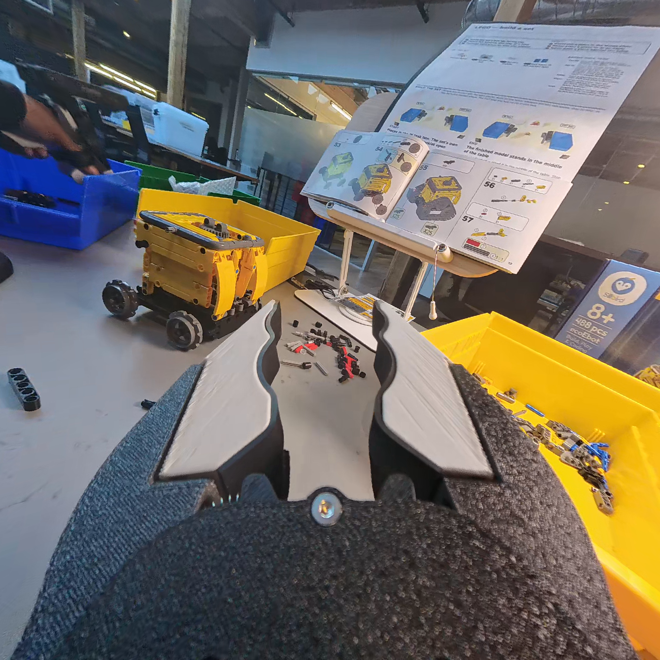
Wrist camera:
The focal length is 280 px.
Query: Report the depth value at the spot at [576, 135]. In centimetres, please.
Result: 34.0 cm.
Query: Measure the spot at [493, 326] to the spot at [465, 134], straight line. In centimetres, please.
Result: 28.1 cm.
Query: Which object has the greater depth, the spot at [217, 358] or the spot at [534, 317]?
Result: The spot at [534, 317].
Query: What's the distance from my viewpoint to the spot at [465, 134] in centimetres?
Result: 39.4 cm.
